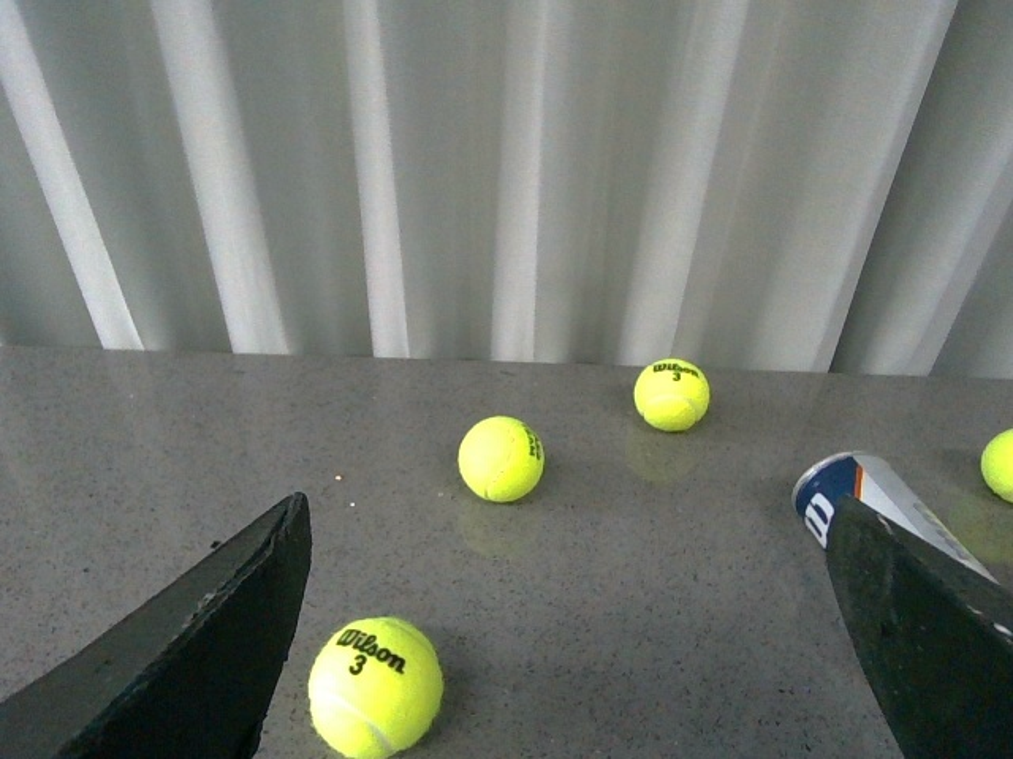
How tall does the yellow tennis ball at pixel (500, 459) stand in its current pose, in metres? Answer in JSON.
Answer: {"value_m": 0.062}
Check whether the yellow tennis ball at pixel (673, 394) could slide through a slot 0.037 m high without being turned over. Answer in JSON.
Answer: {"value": false}
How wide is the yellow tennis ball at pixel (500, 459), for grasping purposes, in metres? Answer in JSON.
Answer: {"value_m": 0.066}
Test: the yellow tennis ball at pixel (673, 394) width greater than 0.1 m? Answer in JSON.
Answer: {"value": false}
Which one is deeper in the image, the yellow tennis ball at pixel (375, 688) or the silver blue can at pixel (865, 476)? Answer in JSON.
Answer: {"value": "silver blue can"}
